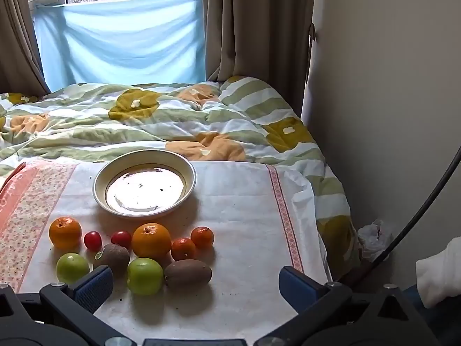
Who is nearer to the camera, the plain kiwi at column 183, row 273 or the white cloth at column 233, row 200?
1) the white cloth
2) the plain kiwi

2)

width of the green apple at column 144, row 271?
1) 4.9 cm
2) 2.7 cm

1)

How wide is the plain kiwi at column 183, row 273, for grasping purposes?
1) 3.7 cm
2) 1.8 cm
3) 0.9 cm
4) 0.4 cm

1)

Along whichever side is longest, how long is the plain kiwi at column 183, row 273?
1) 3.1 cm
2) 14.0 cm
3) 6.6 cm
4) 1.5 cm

3)

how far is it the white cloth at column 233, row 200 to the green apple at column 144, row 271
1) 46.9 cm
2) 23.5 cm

2)

